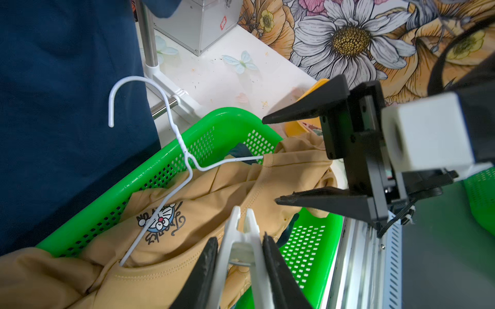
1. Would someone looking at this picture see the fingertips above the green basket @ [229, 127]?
no
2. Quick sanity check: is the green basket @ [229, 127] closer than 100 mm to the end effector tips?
no
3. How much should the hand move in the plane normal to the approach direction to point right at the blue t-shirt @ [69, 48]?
144 mm left and 93 mm up
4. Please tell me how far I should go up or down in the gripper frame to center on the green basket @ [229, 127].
24 mm down
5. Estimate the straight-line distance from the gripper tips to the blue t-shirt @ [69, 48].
about 200 mm
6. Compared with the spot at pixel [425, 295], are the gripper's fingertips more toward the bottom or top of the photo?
top
